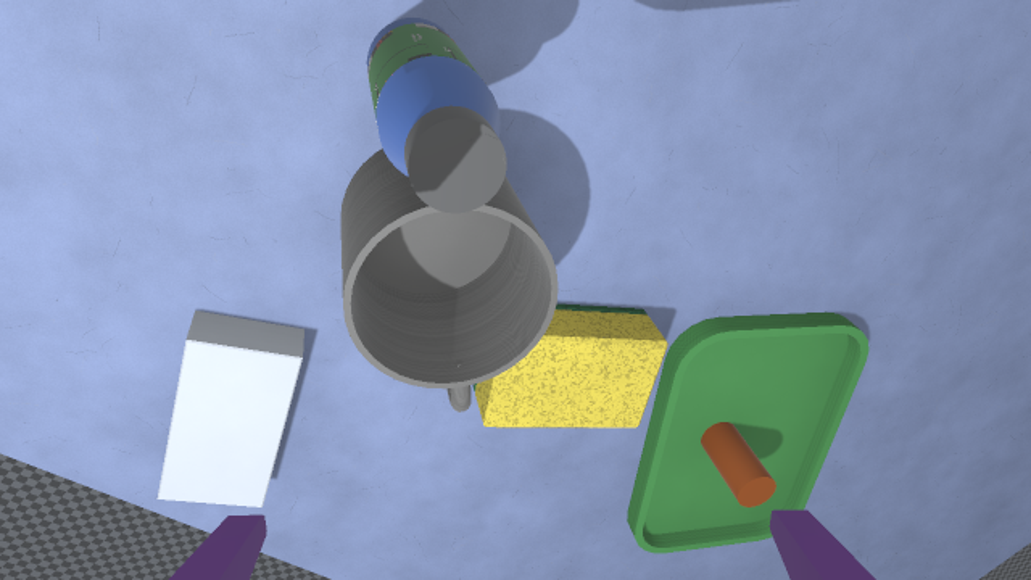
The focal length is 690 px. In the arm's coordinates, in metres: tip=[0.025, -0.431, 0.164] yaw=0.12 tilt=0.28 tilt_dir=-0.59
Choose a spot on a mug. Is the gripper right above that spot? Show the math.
Mug: at (440, 282)
Going straight down, the gripper lands at: (402, 120)
Offset right in the image ≈ 0.012 m
Offset up in the image ≈ -0.088 m
Image right, in the arm's axes = (cos(yaw), sin(yaw)) = (cos(0.12), sin(0.12)) = (0.993, 0.120)
Image up, in the arm's axes = (-sin(yaw), cos(yaw)) = (-0.120, 0.993)
Move = offset right × image right + offset up × image up = 0.012 × (0.993, 0.120) + (-0.088) × (-0.120, 0.993) = (0.022, -0.086) m
New position = tip + move = (0.025, -0.431) + (0.022, -0.086) = (0.047, -0.517) m
Length of the move = √(0.022² + (-0.086)²) = 0.089 m
Lined up (within 0.02 m)? 0.089 ≥ 0.02, so no
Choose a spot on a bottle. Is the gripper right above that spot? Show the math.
Bottle: at (435, 116)
Going straight down, the gripper lands at: (402, 120)
Offset right in the image ≈ 0.003 m
Offset up in the image ≈ 0.038 m
Image right, in the arm's axes = (cos(yaw), sin(yaw)) = (cos(0.12), sin(0.12)) = (0.993, 0.120)
Image up, in the arm's axes = (-sin(yaw), cos(yaw)) = (-0.120, 0.993)
Move = offset right × image right + offset up × image up = 0.003 × (0.993, 0.120) + 0.038 × (-0.120, 0.993) = (-0.002, 0.038) m
New position = tip + move = (0.025, -0.431) + (-0.002, 0.038) = (0.023, -0.393) m
Length of the move = √((-0.002)² + 0.038²) = 0.038 m
Lined up (within 0.02 m)? 0.038 ≥ 0.02, so no
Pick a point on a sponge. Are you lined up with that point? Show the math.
Sponge: at (579, 372)
Going straight down, the gripper lands at: (402, 120)
Offset right in the image ≈ 0.081 m
Offset up in the image ≈ -0.137 m
Image right, in the arm's axes = (cos(yaw), sin(yaw)) = (cos(0.12), sin(0.12)) = (0.993, 0.120)
Image up, in the arm's axes = (-sin(yaw), cos(yaw)) = (-0.120, 0.993)
Move = offset right × image right + offset up × image up = 0.081 × (0.993, 0.120) + (-0.137) × (-0.120, 0.993) = (0.097, -0.126) m
New position = tip + move = (0.025, -0.431) + (0.097, -0.126) = (0.122, -0.557) m
Length of the move = √(0.097² + (-0.126)²) = 0.159 m
Lined up (within 0.02 m)? 0.159 ≥ 0.02, so no
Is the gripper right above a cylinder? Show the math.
Cylinder: at (738, 464)
Going straight down, the gripper lands at: (402, 120)
Offset right in the image ≈ 0.191 m
Offset up in the image ≈ -0.229 m
Image right, in the arm's axes = (cos(yaw), sin(yaw)) = (cos(0.12), sin(0.12)) = (0.993, 0.120)
Image up, in the arm's axes = (-sin(yaw), cos(yaw)) = (-0.120, 0.993)
Move = offset right × image right + offset up × image up = 0.191 × (0.993, 0.120) + (-0.229) × (-0.120, 0.993) = (0.217, -0.204) m
New position = tip + move = (0.025, -0.431) + (0.217, -0.204) = (0.242, -0.635) m
Length of the move = √(0.217² + (-0.204)²) = 0.298 m
Lined up (within 0.02 m)? 0.298 ≥ 0.02, so no
